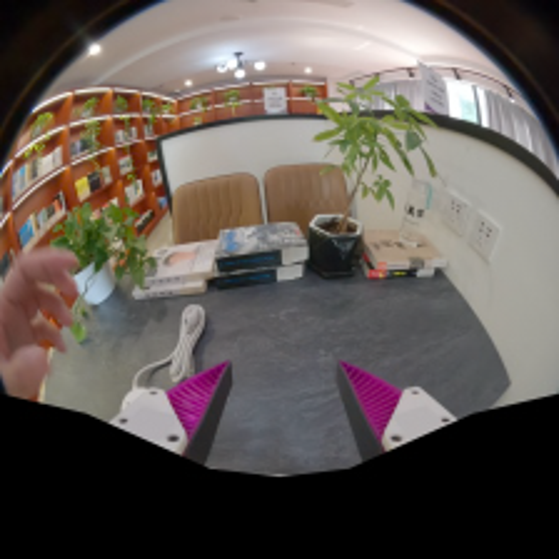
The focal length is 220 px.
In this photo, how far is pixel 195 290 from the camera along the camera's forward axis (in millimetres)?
502

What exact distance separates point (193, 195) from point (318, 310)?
796 mm

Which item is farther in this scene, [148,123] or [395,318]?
[148,123]

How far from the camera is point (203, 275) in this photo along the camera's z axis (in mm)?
502

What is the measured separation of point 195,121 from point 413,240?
4.780 metres

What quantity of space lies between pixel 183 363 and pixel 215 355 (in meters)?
0.063

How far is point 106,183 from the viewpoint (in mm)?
1669

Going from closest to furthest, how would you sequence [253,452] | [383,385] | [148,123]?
[383,385] < [253,452] < [148,123]

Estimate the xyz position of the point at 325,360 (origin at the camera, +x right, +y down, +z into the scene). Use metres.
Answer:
(0.079, 0.141, 0.354)

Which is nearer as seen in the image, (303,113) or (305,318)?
(305,318)

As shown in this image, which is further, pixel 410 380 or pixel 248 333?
pixel 248 333

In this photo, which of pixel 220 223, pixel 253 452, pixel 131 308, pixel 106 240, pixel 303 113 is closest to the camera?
pixel 253 452

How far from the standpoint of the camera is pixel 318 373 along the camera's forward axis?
33.6 centimetres

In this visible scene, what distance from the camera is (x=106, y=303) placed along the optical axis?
0.496 metres

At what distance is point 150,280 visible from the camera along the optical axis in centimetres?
49.2

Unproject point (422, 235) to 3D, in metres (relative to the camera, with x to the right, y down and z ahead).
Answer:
(0.451, -0.136, 0.572)

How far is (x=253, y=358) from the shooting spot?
367mm

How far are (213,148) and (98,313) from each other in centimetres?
123.8

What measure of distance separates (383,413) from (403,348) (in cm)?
33.1

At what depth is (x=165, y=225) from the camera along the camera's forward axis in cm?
297.3

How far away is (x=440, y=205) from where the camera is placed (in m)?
0.462

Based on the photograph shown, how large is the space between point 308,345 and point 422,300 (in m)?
0.299

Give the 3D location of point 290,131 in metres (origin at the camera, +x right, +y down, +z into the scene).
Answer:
(0.070, -0.970, 1.193)
